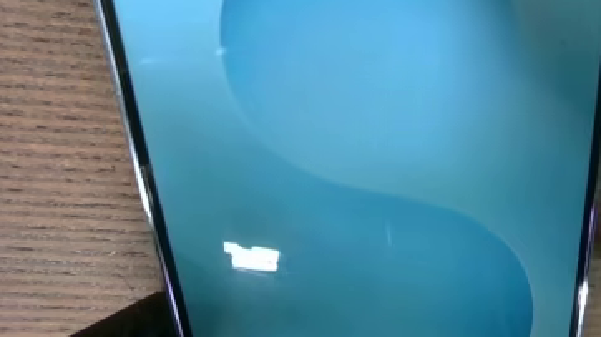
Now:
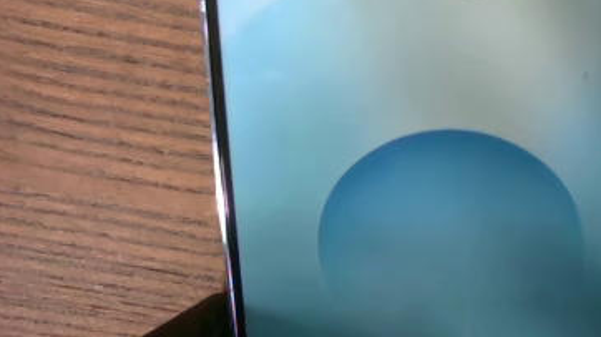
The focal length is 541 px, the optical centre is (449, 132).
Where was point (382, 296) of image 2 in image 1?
out of view
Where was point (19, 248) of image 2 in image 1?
out of view
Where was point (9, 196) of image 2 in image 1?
out of view
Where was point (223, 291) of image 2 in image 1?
on the gripper
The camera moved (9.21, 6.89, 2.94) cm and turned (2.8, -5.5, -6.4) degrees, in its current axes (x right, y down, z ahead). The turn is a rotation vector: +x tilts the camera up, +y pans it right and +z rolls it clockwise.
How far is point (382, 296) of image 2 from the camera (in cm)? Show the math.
Same point in image 1: out of view, so can't triangulate
Estimated depth ≈ 8.4 cm
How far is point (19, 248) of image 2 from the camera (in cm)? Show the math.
Same point in image 1: out of view, so can't triangulate
Estimated depth ≈ 9.1 cm
